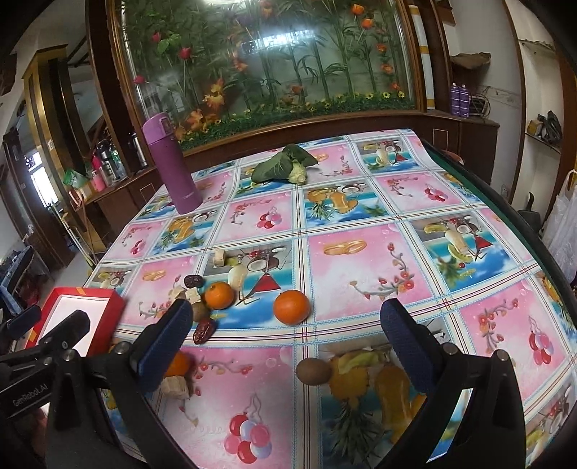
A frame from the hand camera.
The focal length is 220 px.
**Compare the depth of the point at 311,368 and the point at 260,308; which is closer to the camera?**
Closer: the point at 311,368

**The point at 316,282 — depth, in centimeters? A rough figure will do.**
24 centimetres from the camera.

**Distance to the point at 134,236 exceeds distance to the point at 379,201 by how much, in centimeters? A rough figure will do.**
Estimated 10 centimetres.

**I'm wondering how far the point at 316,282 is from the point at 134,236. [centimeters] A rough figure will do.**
Estimated: 43 centimetres.

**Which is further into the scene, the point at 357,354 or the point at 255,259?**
Probably the point at 255,259.

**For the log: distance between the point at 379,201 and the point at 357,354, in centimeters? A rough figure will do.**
approx 25 centimetres

